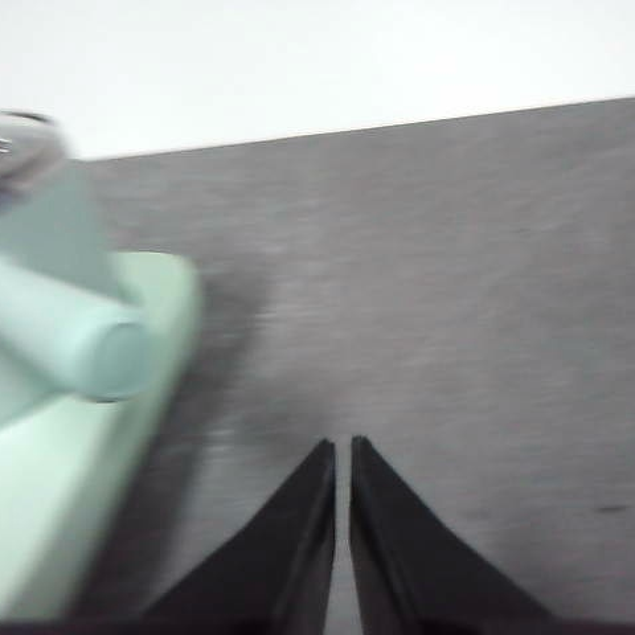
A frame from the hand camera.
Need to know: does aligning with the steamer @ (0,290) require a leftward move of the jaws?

yes

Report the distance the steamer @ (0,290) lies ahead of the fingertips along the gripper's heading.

Around 10 cm forward.

